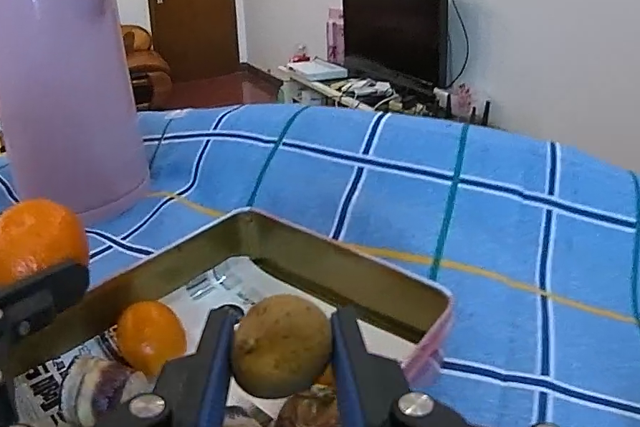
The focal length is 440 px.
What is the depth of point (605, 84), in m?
1.03
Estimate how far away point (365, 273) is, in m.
0.23
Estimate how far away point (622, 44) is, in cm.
93.1
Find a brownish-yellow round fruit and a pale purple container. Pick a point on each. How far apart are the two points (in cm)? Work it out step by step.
Brownish-yellow round fruit: at (284, 344), depth ~ 10.3 cm
Pale purple container: at (53, 33), depth ~ 29.3 cm
Gap in the image plane ~ 24.8 cm
Depth gap = 29.3 - 10.3 = 19.0 cm
Total distance = sqrt(gap in the image plane**2 + depth gap**2) = sqrt(24.8**2 + 19.0**2) = 31.2 cm
